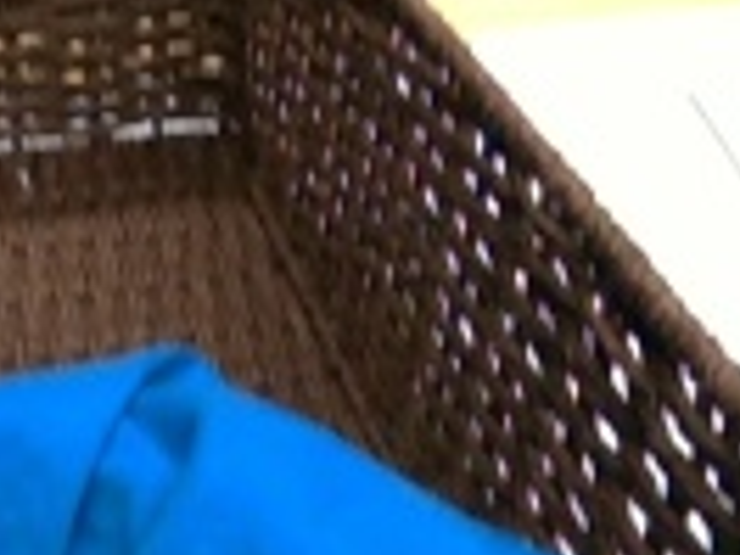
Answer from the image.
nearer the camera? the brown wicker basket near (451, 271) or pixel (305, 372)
brown wicker basket near (451, 271)
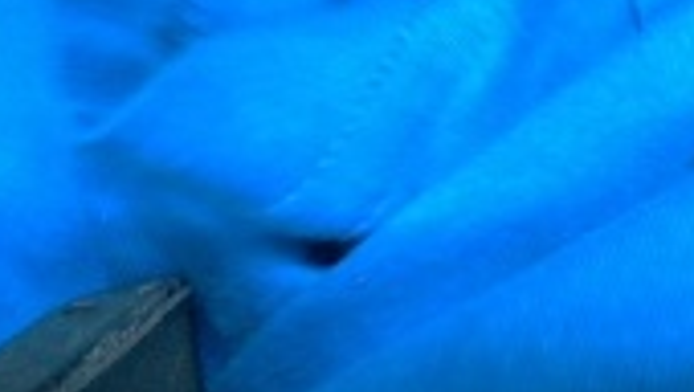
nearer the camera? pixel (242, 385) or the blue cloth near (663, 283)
blue cloth near (663, 283)
